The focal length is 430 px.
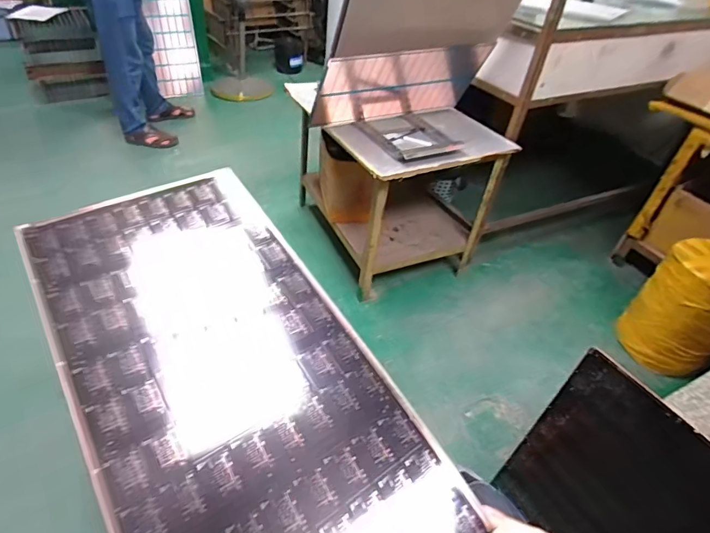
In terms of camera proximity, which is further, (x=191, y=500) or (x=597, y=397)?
(x=597, y=397)

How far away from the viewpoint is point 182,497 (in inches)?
13.06

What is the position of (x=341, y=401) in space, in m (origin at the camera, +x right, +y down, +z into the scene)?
(-0.014, 0.120, 0.398)

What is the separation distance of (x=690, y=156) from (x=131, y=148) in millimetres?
2186

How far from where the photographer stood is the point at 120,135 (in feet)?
6.48

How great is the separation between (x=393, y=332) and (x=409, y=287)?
0.584 feet

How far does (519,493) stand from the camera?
90.6 centimetres

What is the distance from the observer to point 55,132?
1.90 m

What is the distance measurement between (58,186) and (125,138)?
1.194 feet

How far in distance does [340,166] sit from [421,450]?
40.89 inches

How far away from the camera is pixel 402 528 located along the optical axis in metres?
0.35

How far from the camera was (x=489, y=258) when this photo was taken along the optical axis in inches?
63.61

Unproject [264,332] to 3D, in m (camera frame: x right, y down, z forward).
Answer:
(-0.175, 0.122, 0.822)

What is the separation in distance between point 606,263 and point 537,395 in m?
0.80

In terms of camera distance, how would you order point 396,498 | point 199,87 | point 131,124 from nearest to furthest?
point 396,498 → point 131,124 → point 199,87

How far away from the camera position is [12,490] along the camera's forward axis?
858 mm

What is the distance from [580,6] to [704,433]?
4.157ft

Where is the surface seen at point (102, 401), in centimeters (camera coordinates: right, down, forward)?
(-21.2, 11.2, 35.7)

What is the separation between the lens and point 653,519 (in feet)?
2.25

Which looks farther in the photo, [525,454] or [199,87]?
[199,87]

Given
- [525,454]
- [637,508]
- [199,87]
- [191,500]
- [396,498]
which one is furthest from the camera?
[199,87]

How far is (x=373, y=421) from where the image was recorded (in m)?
0.40
